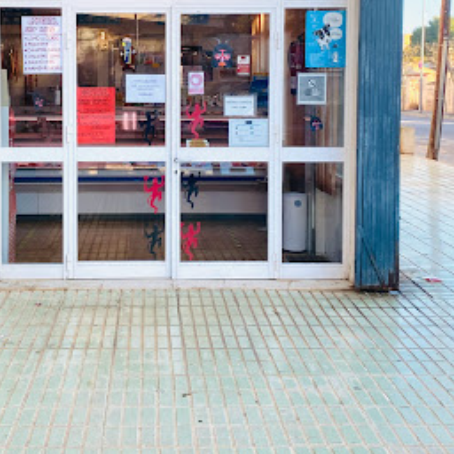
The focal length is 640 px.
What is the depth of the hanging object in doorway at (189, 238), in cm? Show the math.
Opposite edges: (190, 221), (190, 261)
True span ≈ 34.1 cm
Apparent span = 261 - 221 = 40 px
Distance = focal length × true span / apparent span = 640 × 34.1 / 40 = 545.6 cm
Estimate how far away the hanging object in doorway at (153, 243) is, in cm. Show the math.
Opposite edges: (146, 226), (154, 259)
True span ≈ 29.5 cm
Apparent span = √((154 - 146)² + (259 - 226)²) = 34 px
Distance = focal length × true span / apparent span = 640 × 29.5 / 34 = 555.3 cm
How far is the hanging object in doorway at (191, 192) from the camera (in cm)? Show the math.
Opposite edges: (190, 173), (193, 208)
True span ≈ 30.1 cm
Apparent span = √((193 - 190)² + (208 - 173)²) = 35 px
Distance = focal length × true span / apparent span = 640 × 30.1 / 35 = 550.4 cm
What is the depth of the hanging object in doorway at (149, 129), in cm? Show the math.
Opposite edges: (151, 110), (148, 145)
True span ≈ 29.5 cm
Apparent span = √((151 - 148)² + (145 - 110)²) = 35 px
Distance = focal length × true span / apparent span = 640 × 29.5 / 35 = 539.4 cm
